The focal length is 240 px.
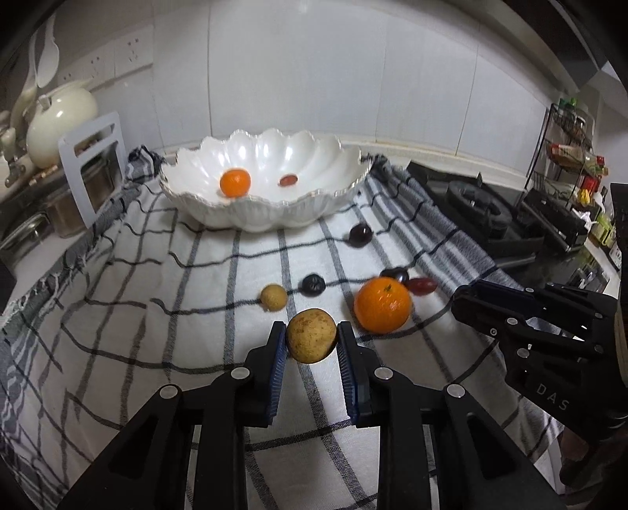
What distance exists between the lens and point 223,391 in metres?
0.07

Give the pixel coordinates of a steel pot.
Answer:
(62,212)

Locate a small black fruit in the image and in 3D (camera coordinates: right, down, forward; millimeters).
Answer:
(312,283), at (1, 15, 212)

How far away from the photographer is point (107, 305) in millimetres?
183

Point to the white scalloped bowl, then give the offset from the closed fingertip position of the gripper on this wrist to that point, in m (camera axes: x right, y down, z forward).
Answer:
(220, 212), offset (-0.086, -0.086, 0.083)

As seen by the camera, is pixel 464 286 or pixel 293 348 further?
pixel 464 286

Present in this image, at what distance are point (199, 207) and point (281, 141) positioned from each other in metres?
0.26

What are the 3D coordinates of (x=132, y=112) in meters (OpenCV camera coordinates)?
(-0.344, -0.298, 0.295)

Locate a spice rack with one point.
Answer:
[569, 145]

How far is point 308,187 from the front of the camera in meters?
0.35

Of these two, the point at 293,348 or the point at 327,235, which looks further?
the point at 327,235

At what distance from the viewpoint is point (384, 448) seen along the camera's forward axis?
4.7 cm

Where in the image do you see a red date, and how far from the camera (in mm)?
[289,179], 344 mm

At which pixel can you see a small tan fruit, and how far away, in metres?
(273, 297), 0.192 metres

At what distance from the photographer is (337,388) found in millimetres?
156

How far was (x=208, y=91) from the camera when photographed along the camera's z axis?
1.059ft

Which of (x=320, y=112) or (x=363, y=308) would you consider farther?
(x=320, y=112)

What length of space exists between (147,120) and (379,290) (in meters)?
0.49

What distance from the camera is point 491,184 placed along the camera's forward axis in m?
0.51

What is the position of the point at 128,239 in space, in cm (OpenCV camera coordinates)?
(-24.0, -3.6, 25.1)

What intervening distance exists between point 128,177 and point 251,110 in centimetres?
25.9

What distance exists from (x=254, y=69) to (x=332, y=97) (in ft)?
0.52

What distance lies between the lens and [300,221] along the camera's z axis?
246 millimetres
